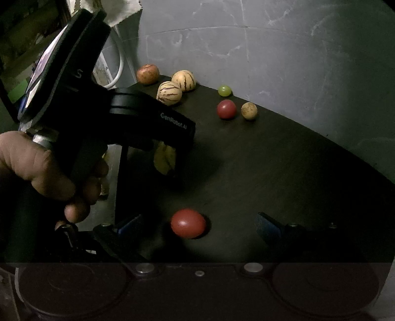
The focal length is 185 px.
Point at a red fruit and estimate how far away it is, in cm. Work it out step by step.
Location: (189, 223)
Endpoints: (170, 223), (206, 223)
Span in the image = 206 − 170 = 36 px
Actual span ≈ 3.4 cm
Depth = focal length × actual span ÷ span in the image = 185 × 3.4 ÷ 36 = 17.5 cm
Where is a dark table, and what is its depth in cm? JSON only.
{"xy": [284, 173], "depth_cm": 20.8}
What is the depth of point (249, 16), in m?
0.201
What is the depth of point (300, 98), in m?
0.239
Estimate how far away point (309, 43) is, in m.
0.167
